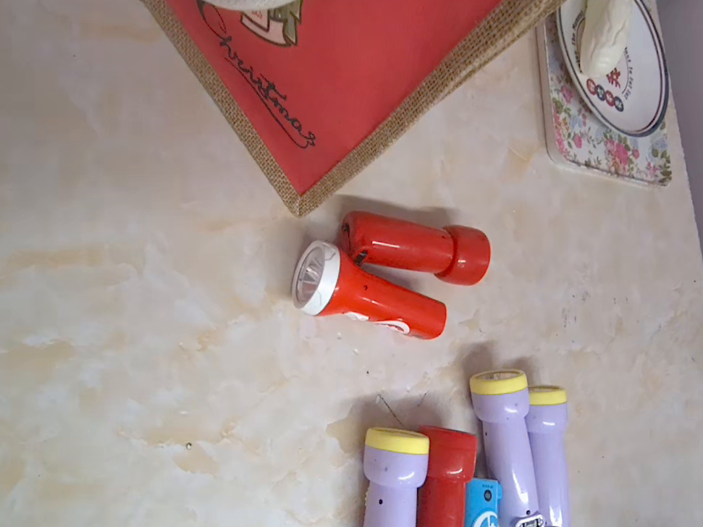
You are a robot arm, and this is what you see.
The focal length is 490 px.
Prompt: Now determine: the spot at column 468, row 460 or the spot at column 386, row 200, which is farther from the camera?
Response: the spot at column 386, row 200

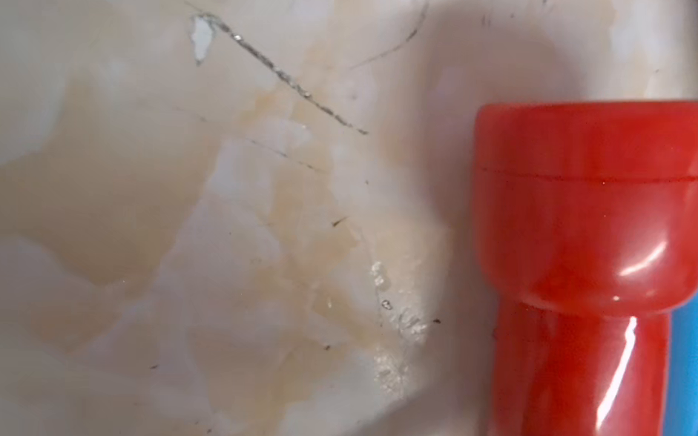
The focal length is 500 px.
Prompt: Now determine: the spot at column 429, row 162 or the spot at column 495, row 160, which is farther from the camera?
Response: the spot at column 429, row 162

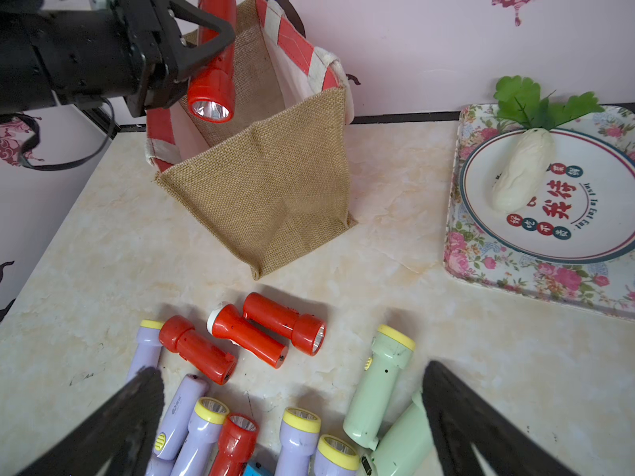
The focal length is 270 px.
Prompt: Now determine: the spot at column 422, row 161 or the spot at column 152, row 124, which is farther from the camera?
Response: the spot at column 422, row 161

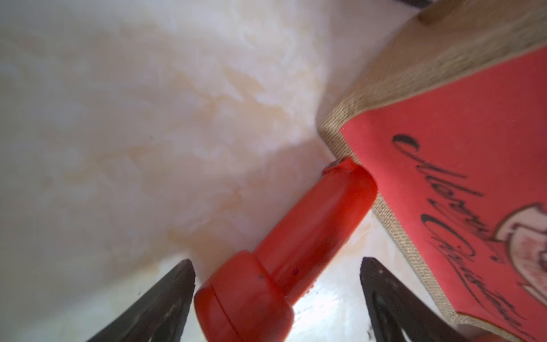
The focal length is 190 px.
Prompt: Now determine: the spot at column 150, row 318 or the spot at column 66, row 307, which is farther from the camera?
Response: the spot at column 66, row 307

